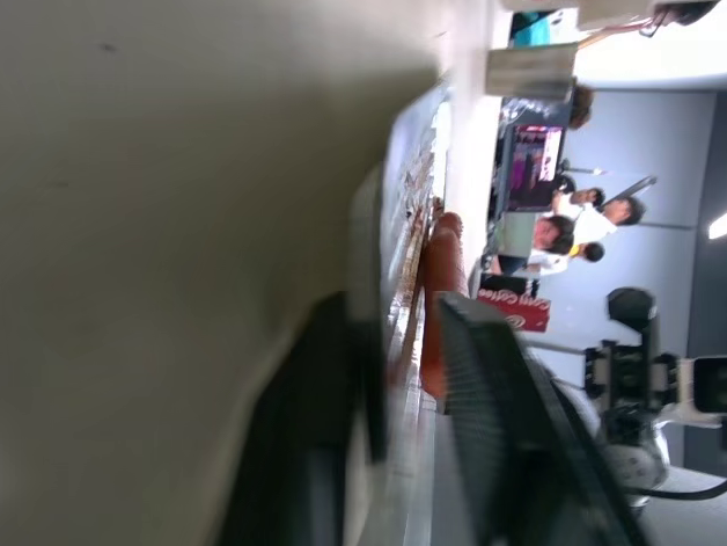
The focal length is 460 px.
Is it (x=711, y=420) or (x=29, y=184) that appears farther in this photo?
(x=711, y=420)

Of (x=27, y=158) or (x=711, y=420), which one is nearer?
(x=27, y=158)

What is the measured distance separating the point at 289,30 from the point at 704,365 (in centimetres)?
44.6

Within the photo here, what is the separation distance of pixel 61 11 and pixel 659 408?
480mm

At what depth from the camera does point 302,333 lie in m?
0.076

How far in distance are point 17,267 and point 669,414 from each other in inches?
18.75

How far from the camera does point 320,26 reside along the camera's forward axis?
0.103 m

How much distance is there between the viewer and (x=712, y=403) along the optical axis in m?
0.379

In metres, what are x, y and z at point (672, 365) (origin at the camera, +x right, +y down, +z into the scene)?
(0.274, 0.083, 0.401)

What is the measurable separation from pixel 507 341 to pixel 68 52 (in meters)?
0.075

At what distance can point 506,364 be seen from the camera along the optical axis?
0.070 m

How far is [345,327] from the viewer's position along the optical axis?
0.245ft

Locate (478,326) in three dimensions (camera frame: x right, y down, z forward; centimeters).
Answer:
(1.9, 0.9, 7.6)

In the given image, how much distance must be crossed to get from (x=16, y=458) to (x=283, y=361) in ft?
0.130

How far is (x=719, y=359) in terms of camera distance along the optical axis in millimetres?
382

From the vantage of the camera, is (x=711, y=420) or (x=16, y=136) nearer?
(x=16, y=136)

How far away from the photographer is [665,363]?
406 millimetres

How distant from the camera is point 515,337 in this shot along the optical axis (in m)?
0.076

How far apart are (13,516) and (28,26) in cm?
6.7

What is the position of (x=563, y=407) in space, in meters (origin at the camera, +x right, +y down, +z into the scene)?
(0.029, 0.020, 0.066)

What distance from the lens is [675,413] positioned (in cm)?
39.2
